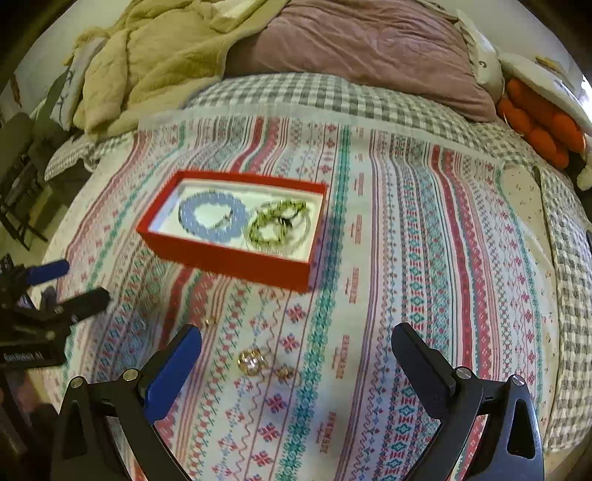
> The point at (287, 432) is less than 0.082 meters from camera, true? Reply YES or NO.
NO
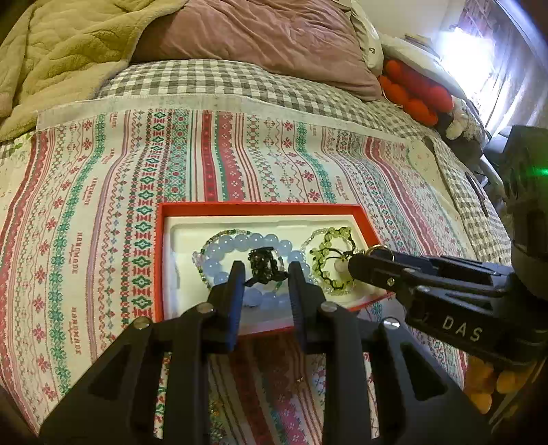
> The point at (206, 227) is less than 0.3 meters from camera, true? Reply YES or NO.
YES
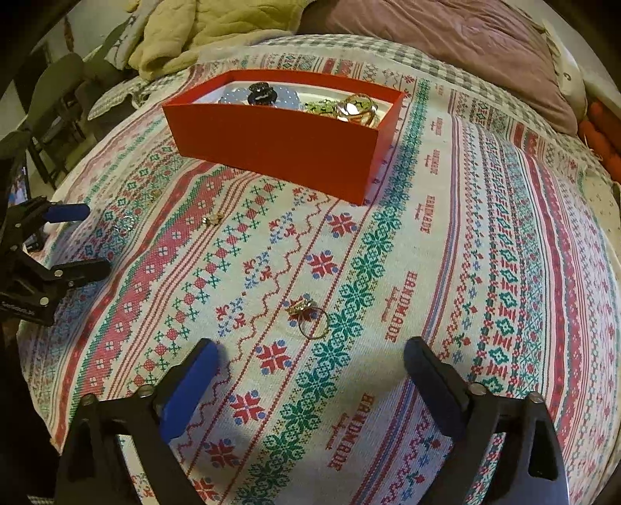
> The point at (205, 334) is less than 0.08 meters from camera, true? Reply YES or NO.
NO
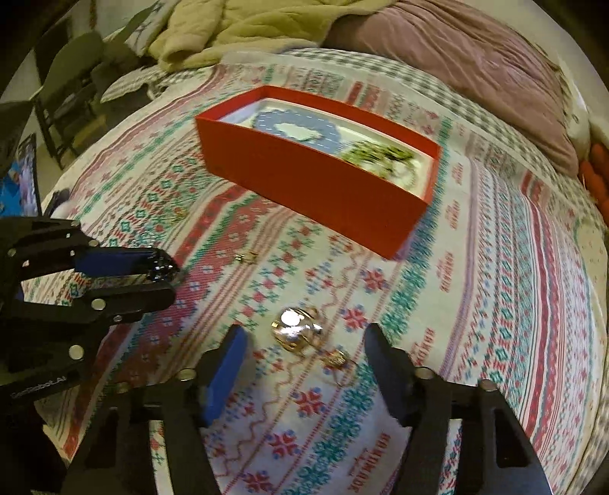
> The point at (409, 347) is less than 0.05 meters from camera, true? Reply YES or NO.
NO
